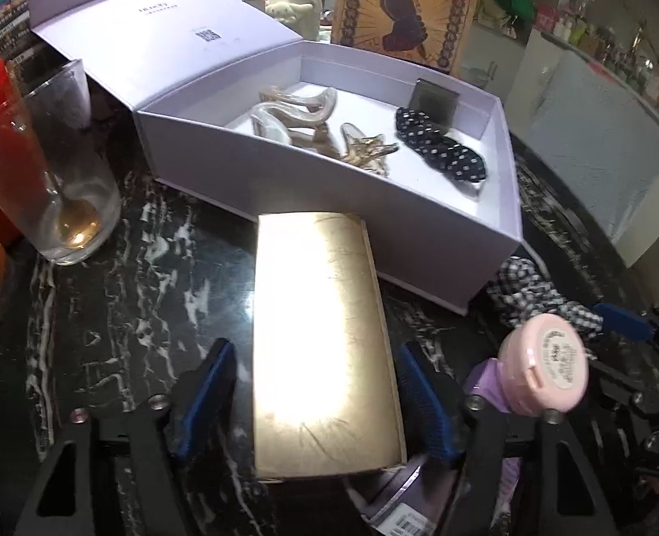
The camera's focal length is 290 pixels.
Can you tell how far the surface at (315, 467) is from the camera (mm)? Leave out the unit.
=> 67
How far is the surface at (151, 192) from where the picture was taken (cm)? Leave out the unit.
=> 17.1
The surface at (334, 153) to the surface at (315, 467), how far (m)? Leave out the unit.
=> 0.188
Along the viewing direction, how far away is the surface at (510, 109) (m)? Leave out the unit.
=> 1.278
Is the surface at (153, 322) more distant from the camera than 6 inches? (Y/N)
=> N
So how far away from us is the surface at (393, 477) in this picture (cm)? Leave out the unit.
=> 9.6
